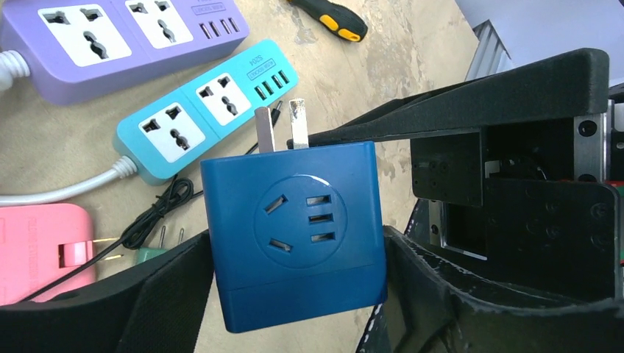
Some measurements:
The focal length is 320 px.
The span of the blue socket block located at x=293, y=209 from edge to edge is 5.7 cm.
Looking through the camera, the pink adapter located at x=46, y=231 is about 18.8 cm away.
